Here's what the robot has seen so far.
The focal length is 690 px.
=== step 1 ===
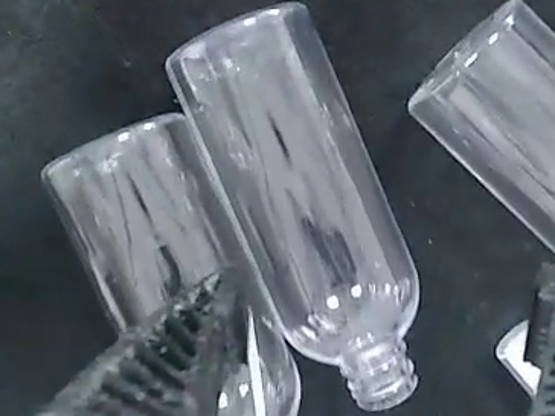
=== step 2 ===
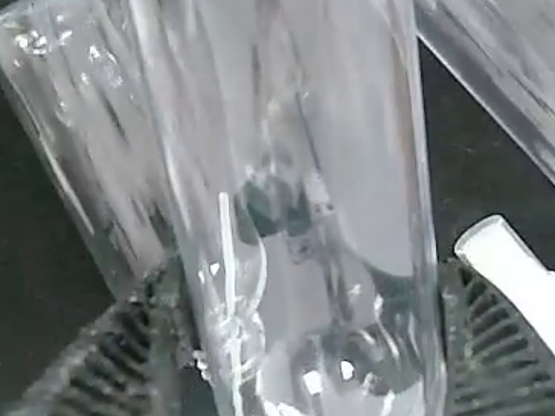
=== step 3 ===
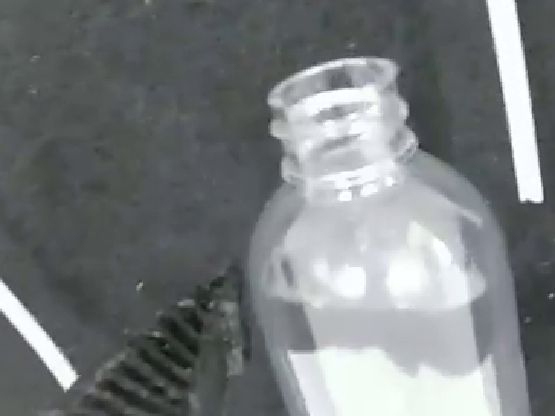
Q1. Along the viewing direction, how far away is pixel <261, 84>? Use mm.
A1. That's 120 mm.

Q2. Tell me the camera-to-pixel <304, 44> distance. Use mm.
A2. That's 117 mm.

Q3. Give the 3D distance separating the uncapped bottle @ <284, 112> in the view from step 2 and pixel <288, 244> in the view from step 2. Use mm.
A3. ~26 mm

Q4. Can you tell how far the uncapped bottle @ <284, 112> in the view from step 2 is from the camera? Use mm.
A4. Depth: 124 mm.

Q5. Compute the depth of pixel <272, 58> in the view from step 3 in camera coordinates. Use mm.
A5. Roughly 118 mm from the viewpoint.

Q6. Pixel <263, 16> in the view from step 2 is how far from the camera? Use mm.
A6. Maybe 119 mm.

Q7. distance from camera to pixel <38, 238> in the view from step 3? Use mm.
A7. The camera is 138 mm from pixel <38, 238> in the view from step 3.

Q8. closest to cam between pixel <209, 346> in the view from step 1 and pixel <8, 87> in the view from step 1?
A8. It's pixel <209, 346> in the view from step 1.

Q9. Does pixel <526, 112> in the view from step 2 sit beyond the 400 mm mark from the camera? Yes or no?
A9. no

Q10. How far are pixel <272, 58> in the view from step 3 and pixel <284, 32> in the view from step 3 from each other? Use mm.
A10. I'd say 5 mm.

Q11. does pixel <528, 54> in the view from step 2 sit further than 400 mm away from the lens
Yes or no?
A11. no

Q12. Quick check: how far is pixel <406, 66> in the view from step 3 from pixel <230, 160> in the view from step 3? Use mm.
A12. Best guess: 36 mm.

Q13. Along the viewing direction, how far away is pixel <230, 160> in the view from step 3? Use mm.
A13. It's 128 mm away.

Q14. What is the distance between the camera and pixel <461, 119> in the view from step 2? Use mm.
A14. It's roughly 204 mm from the lens.

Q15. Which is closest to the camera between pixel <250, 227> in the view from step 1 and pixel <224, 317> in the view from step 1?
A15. Closer: pixel <224, 317> in the view from step 1

